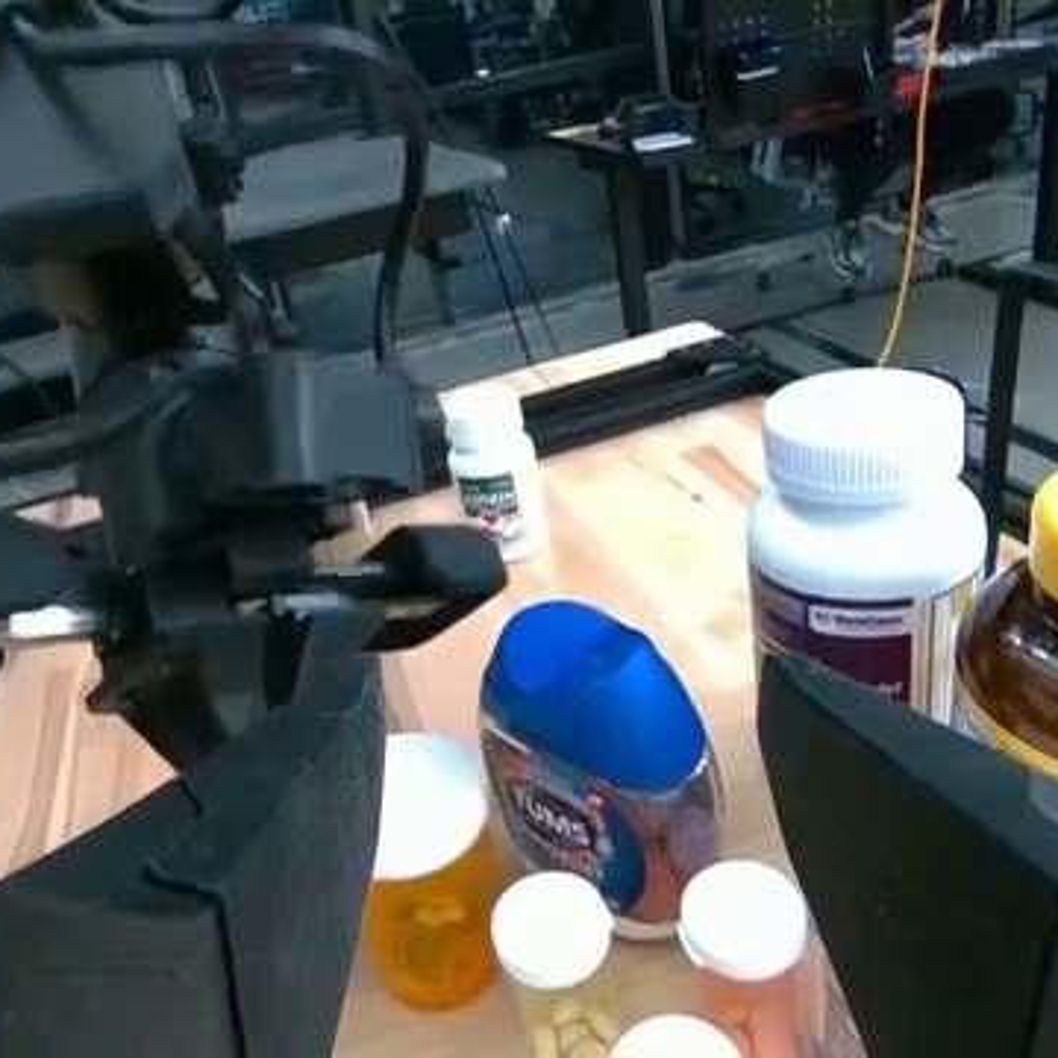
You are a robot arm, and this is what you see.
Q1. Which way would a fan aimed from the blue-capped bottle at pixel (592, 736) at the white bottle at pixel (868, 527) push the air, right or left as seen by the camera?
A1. Right

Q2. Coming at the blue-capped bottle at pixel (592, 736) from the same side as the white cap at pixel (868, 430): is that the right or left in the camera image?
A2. Right

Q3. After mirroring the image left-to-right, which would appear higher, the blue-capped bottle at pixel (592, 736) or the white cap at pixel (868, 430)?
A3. The white cap

